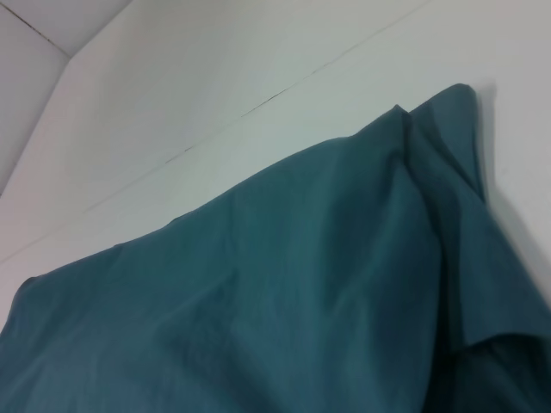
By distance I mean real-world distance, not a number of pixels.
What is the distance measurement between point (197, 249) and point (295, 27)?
240 millimetres

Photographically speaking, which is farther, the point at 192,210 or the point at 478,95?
the point at 192,210

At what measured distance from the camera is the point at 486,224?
241 millimetres

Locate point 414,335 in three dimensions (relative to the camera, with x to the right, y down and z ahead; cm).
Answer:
(5.8, 5.5, 22.6)

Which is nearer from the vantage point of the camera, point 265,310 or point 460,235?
point 460,235

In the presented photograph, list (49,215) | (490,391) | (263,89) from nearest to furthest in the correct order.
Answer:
(490,391) → (263,89) → (49,215)

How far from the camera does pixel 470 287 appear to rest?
22.9 centimetres

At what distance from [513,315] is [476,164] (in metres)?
0.088

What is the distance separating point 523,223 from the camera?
9.43 inches

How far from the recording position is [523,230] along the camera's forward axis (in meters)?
0.238

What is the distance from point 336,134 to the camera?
1.209ft

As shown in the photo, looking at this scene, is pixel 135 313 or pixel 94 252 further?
pixel 94 252

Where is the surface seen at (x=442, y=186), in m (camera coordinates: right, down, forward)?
(0.081, -0.011, 0.264)

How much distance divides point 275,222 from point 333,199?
0.073 m

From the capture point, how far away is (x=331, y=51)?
1.428 ft

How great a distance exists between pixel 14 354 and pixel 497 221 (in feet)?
1.625

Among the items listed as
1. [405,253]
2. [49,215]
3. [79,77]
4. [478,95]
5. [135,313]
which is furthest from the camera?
[79,77]

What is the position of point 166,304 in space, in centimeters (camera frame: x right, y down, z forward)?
(-8.6, 7.2, 39.4)

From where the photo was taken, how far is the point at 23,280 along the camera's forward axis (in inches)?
25.62

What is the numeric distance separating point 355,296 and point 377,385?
42 millimetres

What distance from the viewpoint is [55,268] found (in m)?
0.598

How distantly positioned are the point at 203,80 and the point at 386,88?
0.289m

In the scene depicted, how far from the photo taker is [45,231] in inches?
27.23
